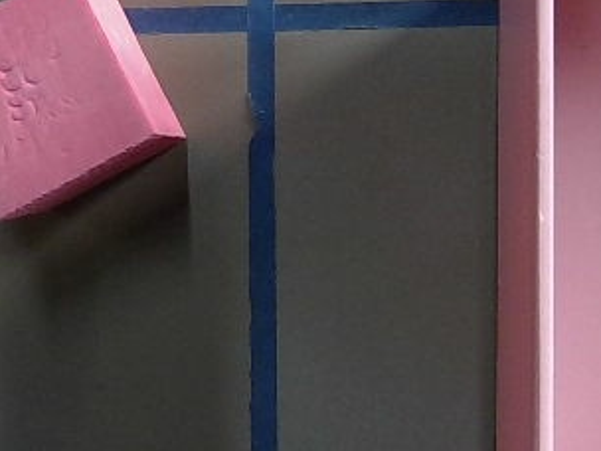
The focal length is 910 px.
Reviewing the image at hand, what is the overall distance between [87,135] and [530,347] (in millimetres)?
147

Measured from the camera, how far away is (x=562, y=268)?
0.338 metres

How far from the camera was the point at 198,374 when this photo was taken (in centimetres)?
34.8

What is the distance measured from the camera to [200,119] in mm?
340

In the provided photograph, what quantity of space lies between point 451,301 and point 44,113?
16.1 centimetres

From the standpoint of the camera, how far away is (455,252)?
34.1 cm

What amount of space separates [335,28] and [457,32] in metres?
0.045

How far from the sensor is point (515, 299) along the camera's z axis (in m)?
0.298

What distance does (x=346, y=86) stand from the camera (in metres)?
0.337

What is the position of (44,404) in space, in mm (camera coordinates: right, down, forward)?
(-98, 68, 352)

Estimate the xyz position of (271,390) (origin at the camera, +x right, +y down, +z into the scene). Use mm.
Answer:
(-11, 61, 348)

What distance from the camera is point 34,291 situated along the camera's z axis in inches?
13.71

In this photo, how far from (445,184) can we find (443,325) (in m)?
0.051

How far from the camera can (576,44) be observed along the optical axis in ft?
1.086

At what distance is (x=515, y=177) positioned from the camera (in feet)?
0.958

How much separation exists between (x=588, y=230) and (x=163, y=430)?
0.173m

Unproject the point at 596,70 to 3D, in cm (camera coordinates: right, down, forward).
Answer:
(10.6, -5.6, 33.2)

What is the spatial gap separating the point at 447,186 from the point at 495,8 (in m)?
0.068
